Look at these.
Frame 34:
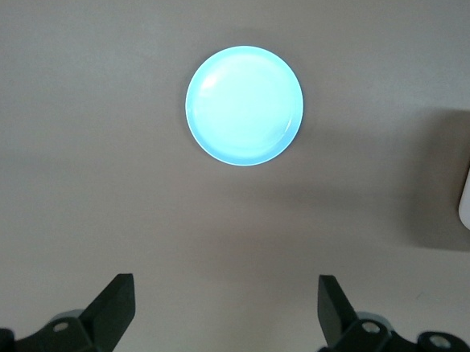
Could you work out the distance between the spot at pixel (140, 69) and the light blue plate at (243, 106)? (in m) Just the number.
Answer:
0.171
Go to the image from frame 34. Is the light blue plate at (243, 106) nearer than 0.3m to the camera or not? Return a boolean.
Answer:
False
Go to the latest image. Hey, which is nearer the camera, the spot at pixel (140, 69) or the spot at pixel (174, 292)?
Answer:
spot at pixel (140, 69)
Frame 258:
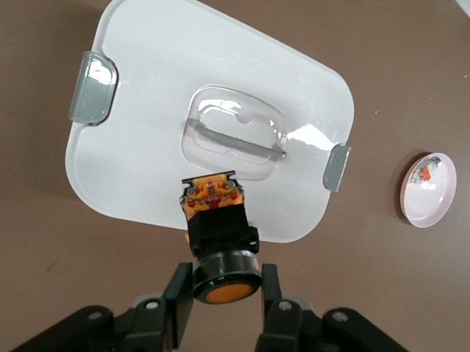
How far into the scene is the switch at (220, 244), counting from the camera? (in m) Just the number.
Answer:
0.149
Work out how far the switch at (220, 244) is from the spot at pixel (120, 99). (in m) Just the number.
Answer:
0.211
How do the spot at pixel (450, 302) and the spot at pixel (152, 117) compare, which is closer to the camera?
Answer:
spot at pixel (152, 117)
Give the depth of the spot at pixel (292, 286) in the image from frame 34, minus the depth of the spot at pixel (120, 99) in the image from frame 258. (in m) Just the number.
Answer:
0.292
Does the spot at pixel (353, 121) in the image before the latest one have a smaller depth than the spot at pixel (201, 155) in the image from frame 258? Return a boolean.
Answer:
False
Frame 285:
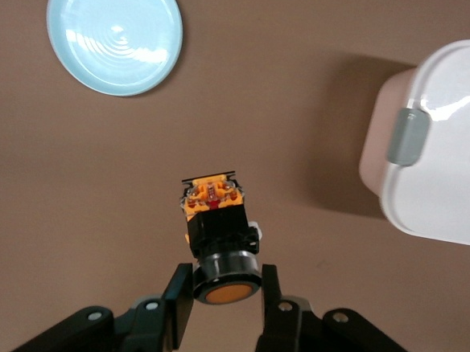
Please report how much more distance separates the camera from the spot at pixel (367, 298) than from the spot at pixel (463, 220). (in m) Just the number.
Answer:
0.200
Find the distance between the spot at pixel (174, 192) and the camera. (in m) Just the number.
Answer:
0.521
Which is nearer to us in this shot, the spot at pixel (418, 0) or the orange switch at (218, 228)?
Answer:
orange switch at (218, 228)
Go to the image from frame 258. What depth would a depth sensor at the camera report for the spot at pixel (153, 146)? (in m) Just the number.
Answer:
0.321
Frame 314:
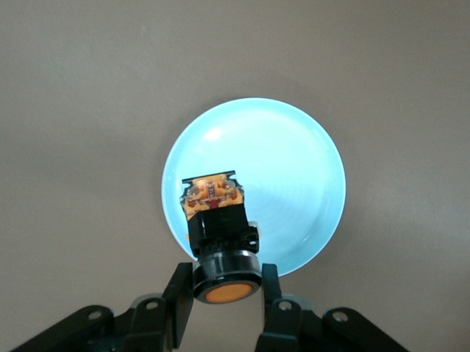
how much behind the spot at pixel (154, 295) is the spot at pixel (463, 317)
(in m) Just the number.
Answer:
0.227
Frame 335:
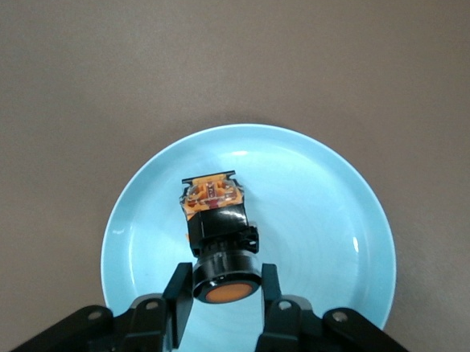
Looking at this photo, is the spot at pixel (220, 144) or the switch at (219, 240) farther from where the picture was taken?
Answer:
spot at pixel (220, 144)
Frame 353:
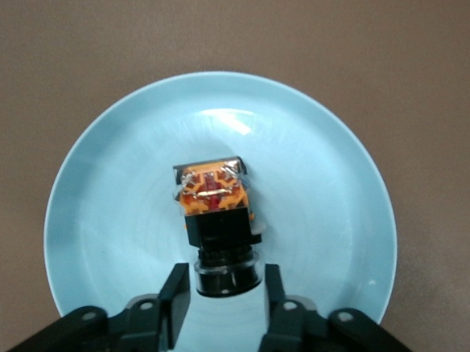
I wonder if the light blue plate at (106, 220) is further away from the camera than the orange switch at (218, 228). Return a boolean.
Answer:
True
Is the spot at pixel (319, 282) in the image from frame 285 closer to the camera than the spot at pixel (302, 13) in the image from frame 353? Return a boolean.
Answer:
False
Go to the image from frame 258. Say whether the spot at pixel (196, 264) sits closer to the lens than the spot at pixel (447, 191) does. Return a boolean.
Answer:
True
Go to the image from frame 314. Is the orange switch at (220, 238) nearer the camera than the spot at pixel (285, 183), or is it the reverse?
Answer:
orange switch at (220, 238)
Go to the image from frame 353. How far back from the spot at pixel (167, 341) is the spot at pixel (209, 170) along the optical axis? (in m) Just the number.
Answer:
0.024
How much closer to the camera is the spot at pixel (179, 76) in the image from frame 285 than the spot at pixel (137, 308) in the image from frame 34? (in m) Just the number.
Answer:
0.122
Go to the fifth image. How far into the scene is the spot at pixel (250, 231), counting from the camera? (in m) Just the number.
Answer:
0.156
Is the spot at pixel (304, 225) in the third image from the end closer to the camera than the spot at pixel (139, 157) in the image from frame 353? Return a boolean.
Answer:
False
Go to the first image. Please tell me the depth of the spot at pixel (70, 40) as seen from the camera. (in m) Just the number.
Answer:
0.481
